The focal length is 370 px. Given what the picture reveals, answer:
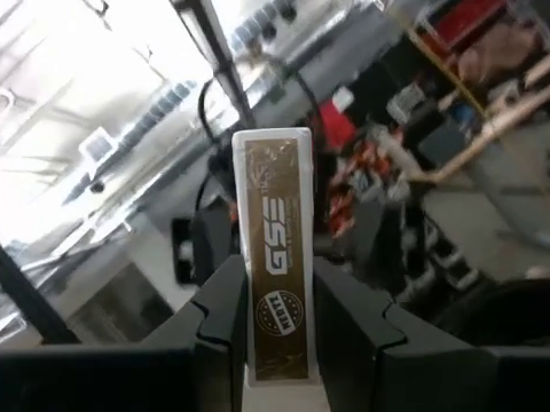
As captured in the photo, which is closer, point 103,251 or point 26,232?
point 26,232

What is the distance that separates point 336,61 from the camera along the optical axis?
4232 mm

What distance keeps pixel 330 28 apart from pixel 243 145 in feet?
15.17

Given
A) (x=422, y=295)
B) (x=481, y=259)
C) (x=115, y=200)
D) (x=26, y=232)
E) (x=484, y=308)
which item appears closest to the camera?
(x=484, y=308)

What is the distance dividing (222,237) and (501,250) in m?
2.73

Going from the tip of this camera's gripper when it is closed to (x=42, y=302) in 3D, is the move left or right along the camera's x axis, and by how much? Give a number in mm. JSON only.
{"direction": "left", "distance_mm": 406}

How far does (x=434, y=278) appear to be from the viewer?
7.292 ft

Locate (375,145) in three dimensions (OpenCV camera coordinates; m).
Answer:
(0.600, -0.364, 2.308)

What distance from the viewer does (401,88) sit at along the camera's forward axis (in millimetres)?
4140

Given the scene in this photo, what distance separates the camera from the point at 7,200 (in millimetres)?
3319

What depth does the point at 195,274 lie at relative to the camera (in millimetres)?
272

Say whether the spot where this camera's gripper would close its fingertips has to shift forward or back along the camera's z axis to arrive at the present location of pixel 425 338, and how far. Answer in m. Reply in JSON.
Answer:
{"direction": "back", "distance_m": 0.048}

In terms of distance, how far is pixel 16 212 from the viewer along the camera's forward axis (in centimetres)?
358.8

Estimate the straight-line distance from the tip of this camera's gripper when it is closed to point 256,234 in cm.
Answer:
2.0

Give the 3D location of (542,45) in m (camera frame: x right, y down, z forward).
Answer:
(1.924, -1.165, 2.852)

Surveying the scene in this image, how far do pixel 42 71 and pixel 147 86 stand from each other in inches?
44.49

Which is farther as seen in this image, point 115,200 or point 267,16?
point 115,200

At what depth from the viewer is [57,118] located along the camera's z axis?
120.49 inches

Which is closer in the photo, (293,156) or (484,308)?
(293,156)

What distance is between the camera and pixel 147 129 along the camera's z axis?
3.91m

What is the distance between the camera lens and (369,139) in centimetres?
228.5

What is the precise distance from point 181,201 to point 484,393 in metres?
4.88

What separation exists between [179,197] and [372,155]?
3102 millimetres

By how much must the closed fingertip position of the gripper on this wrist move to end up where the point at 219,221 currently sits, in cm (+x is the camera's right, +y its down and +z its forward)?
(-4.0, -0.9, 14.7)

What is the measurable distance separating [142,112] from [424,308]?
3102 millimetres

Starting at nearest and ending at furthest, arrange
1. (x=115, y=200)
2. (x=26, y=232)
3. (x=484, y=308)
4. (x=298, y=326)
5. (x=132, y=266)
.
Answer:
(x=298, y=326)
(x=484, y=308)
(x=26, y=232)
(x=115, y=200)
(x=132, y=266)

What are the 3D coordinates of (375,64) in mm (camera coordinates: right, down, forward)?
(1084, -1546, 4160)
